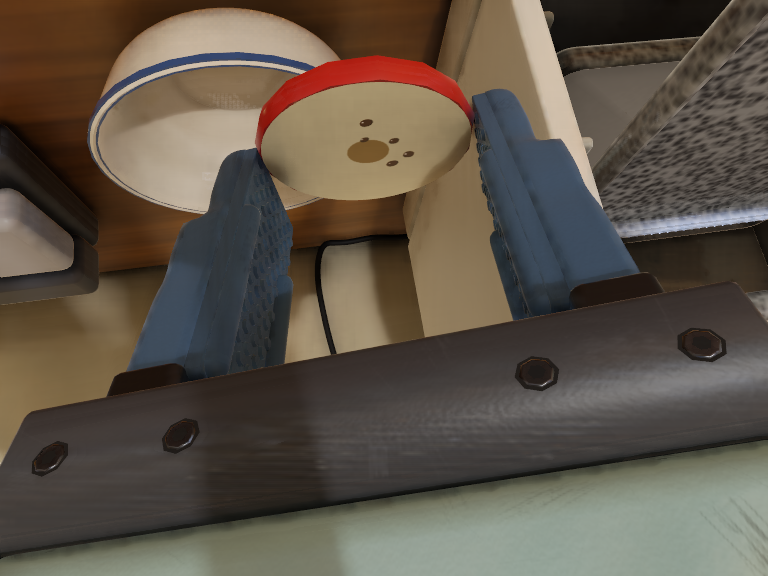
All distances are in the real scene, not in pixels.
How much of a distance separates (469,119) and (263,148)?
50mm

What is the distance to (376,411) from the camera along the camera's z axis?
0.063 m

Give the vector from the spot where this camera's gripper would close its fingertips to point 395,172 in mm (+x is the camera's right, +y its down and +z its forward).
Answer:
(6, 1, 2)

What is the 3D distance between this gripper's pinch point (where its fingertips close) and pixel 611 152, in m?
0.103

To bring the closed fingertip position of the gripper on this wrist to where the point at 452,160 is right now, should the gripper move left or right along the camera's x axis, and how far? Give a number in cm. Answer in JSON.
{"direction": "right", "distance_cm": 2.1}

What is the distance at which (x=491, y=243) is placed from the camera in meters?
0.132

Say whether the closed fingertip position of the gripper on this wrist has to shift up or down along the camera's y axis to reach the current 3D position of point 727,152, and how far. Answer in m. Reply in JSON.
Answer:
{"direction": "up", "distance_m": 0.022}

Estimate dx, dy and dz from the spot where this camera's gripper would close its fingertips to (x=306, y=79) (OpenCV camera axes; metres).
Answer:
(-0.014, -0.011, -0.033)

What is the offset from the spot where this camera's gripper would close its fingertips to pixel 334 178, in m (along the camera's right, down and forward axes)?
(-0.011, 0.003, 0.002)

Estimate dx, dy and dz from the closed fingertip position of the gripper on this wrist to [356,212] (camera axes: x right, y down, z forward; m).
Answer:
(-0.024, -0.040, 0.381)

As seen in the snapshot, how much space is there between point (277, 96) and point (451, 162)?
0.052m

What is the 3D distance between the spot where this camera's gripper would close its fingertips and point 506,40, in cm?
11.3

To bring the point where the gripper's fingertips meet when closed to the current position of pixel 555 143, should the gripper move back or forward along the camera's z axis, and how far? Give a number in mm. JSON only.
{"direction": "back", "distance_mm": 38}

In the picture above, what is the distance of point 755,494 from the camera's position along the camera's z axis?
1.85 inches

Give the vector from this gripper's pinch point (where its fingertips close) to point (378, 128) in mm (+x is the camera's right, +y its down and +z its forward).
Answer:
(1, -5, -19)

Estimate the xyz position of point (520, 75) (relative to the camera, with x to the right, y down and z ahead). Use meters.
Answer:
(0.053, -0.083, 0.215)

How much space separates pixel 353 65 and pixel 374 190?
50mm

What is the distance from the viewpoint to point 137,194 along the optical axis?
31.8 cm

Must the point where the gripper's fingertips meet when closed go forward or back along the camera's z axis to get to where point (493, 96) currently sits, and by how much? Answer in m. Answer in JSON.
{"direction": "back", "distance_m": 0.018}

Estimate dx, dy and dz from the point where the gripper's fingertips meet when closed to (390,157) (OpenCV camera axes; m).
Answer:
(0.004, -0.001, -0.006)
